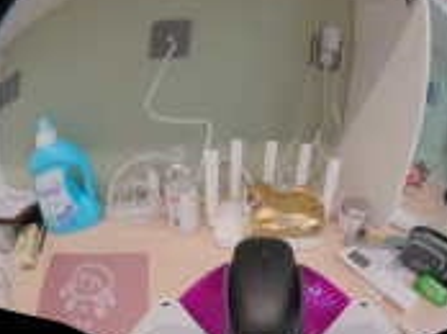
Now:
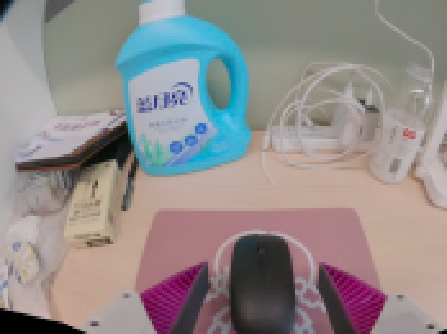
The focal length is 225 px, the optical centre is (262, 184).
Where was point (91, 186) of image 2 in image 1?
[24, 237]
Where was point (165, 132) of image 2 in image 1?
[53, 209]
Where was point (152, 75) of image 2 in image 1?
[44, 177]
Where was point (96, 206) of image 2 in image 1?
[26, 248]
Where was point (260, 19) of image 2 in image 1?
[99, 130]
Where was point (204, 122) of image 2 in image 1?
[70, 203]
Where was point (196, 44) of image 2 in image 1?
[59, 160]
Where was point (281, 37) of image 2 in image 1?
[111, 141]
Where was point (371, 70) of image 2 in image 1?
[174, 151]
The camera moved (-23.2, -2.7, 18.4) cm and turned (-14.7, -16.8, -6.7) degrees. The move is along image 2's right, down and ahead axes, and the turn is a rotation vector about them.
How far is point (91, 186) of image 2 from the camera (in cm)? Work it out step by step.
Match in image 1: (24, 237)
Lens distortion: too large to triangulate
Depth by eye ≈ 25.7 cm
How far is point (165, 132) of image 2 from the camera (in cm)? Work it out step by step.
Match in image 1: (53, 209)
Lens distortion: too large to triangulate
Depth by eye ≈ 27.1 cm
